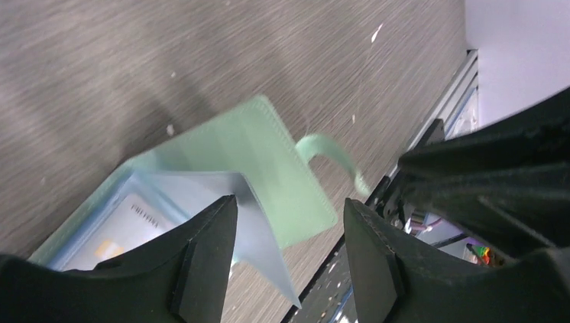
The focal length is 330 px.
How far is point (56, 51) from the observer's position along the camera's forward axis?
138 mm

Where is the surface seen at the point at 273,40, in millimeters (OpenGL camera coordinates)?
(-8, 82, -224)

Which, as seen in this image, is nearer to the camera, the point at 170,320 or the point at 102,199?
the point at 170,320

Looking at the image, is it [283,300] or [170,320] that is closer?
[170,320]

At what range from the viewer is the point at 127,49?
0.158m

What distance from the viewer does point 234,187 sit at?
157mm

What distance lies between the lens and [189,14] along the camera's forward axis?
17.8 centimetres

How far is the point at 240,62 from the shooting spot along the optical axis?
207 millimetres

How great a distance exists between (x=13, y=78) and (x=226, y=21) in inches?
4.28

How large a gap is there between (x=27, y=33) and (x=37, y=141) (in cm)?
4.2

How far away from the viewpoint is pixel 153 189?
169 millimetres

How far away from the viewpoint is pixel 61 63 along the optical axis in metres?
0.140

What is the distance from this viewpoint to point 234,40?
20.1 cm

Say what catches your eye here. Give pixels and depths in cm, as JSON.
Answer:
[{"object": "open card holder", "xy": [273, 165], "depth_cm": 18.0}, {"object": "credit card", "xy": [127, 221], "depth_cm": 16.2}]

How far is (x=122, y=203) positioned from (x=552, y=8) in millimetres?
627

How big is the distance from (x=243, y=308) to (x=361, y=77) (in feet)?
0.741

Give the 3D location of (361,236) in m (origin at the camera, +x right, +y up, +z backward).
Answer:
(0.025, -0.025, -0.109)

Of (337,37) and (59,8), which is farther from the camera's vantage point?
(337,37)
